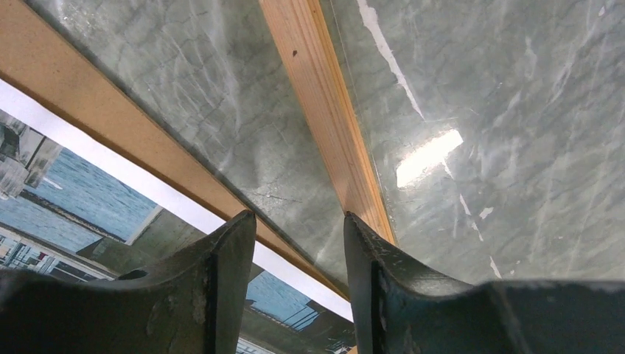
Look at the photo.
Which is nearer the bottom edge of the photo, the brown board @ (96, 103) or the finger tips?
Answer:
the finger tips
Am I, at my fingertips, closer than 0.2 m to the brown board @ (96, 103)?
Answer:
yes
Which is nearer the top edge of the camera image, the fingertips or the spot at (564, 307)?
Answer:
the fingertips
